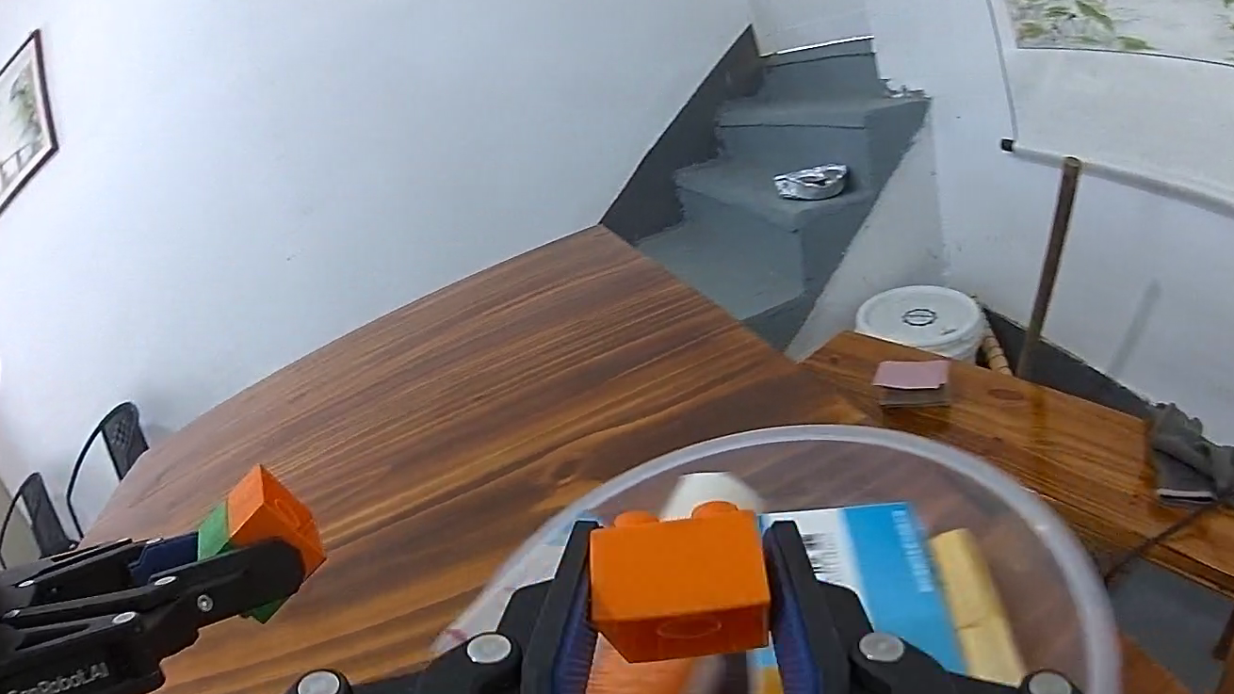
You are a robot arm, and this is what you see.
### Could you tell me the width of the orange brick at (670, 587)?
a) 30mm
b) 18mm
a

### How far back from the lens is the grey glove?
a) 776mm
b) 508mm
b

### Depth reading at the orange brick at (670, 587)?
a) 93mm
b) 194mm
a

